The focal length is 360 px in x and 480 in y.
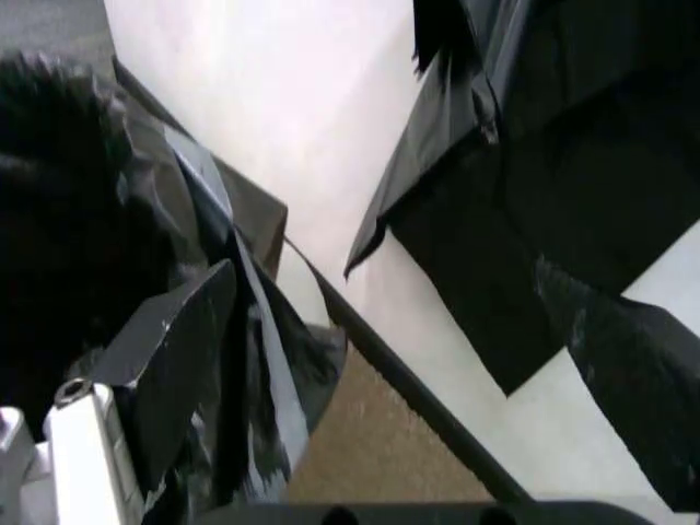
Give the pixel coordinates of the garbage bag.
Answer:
(276, 366)

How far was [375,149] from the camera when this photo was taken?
41.1 cm

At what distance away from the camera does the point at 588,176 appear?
26.2 centimetres

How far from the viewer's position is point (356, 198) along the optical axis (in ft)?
1.542

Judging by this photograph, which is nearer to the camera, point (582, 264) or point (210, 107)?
point (582, 264)

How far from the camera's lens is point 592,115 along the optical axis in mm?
247

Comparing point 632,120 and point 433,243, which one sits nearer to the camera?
point 632,120

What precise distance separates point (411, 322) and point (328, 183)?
0.188 m

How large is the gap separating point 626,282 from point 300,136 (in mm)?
382

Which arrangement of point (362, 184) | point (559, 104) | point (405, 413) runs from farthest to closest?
point (405, 413) → point (362, 184) → point (559, 104)

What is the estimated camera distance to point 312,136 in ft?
1.548

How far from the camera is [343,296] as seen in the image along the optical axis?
0.587m

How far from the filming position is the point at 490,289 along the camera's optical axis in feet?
1.185

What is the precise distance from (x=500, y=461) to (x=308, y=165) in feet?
1.376

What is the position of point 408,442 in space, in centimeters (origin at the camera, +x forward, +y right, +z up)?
(55.2, 9.7, -21.0)

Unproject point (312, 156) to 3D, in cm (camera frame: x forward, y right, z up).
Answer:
(49.0, -4.7, 11.0)

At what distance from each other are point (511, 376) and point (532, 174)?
0.167 m

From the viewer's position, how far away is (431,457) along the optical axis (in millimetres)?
548
